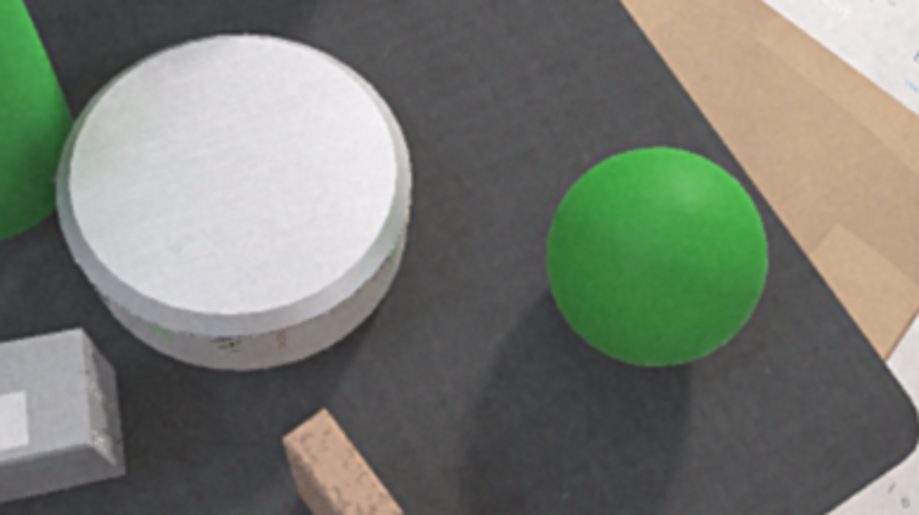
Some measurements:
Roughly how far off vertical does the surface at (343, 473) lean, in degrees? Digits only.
90
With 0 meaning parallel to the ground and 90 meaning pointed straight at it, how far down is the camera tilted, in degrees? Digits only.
66
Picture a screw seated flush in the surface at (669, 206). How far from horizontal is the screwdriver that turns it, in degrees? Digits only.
81
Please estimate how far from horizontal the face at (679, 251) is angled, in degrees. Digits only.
23
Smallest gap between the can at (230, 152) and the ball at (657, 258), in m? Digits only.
0.04
